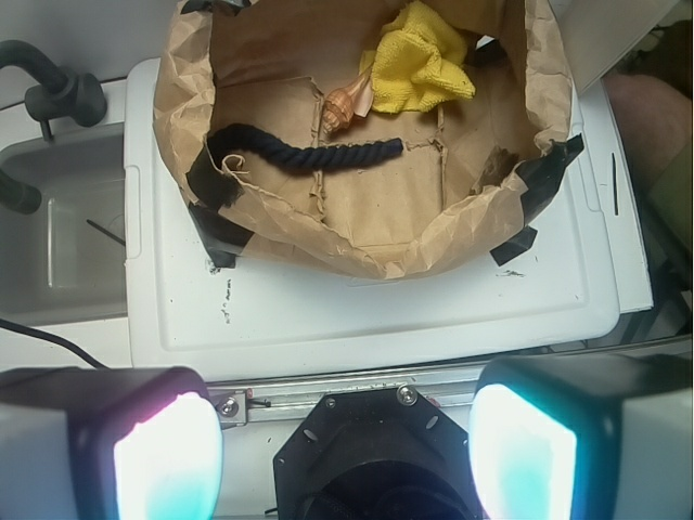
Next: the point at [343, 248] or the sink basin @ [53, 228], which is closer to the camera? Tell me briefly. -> The point at [343, 248].
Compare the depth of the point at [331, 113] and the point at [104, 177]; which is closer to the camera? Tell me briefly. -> Should be the point at [331, 113].
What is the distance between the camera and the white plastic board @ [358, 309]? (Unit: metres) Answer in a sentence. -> The white plastic board @ [358, 309] sits about 0.29 m away.
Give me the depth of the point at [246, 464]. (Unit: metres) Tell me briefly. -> Looks like 0.28 m.
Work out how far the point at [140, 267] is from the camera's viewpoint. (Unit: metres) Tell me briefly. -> Estimated at 0.31 m.
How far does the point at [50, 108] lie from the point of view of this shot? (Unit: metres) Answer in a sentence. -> The point at [50, 108] sits about 0.32 m away.
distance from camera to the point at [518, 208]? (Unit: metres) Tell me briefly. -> Looks like 0.18 m.
